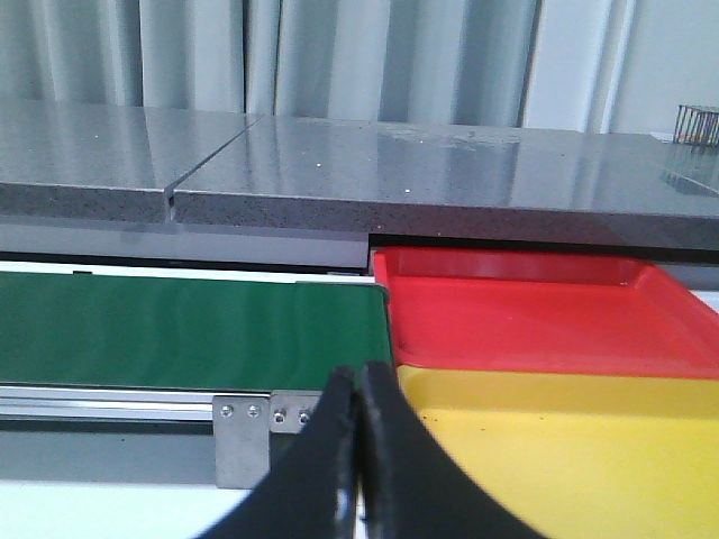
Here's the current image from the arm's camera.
### Splitting the image down the middle, would the right piece hold less or more of the yellow tray at 590,457 than the left piece?
more

### If the gripper swept sideways toward the green conveyor belt at 73,330, which of its sides, left or right, would the gripper reach first, as seen from the camera?
right

